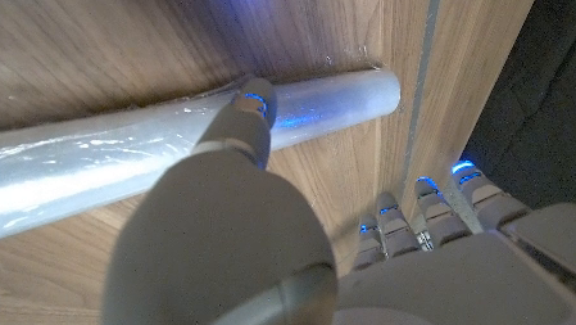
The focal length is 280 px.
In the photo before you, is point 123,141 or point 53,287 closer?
point 123,141

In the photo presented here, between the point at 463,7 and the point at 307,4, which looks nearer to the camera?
the point at 307,4

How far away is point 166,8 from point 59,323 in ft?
0.885

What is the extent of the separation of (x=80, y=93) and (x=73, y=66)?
1.4cm

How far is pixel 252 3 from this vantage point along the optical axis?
7.58 inches

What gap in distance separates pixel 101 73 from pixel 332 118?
152 mm

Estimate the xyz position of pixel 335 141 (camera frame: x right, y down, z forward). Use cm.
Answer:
(6.0, -2.3, 34.7)

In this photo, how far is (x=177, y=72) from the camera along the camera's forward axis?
0.196 metres

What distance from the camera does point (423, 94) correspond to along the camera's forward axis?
399 mm

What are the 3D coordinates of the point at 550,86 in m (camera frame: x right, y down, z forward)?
(0.568, -0.152, 0.540)

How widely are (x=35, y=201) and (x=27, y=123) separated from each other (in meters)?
0.045

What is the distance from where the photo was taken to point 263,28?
8.18 inches

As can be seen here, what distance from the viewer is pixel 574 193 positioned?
25.01 inches

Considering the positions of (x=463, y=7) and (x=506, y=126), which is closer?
(x=463, y=7)

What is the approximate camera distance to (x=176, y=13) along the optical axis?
0.176 metres

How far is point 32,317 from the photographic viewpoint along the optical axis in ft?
0.854

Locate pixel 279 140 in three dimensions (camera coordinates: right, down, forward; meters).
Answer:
(-0.005, -0.015, 0.218)

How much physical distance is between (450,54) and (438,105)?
3.94 inches

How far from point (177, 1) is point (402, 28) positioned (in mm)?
214

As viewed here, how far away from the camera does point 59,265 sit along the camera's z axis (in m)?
0.241

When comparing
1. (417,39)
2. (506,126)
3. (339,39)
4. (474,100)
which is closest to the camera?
(339,39)

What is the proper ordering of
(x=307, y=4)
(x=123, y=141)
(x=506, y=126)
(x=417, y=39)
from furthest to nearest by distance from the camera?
1. (x=506, y=126)
2. (x=417, y=39)
3. (x=307, y=4)
4. (x=123, y=141)

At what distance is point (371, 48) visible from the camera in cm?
27.8
